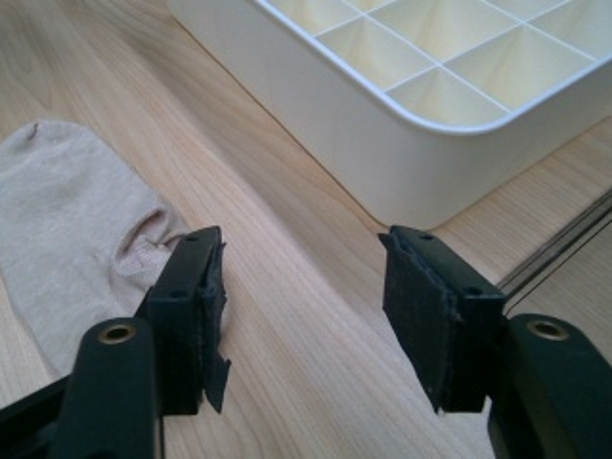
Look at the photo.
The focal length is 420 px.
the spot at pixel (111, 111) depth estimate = 260 millimetres.
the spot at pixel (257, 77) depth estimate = 242 millimetres.
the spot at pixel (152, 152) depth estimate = 241 millimetres.
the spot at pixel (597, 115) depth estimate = 236 millimetres.
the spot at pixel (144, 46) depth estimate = 299 millimetres.
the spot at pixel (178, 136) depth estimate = 248 millimetres.
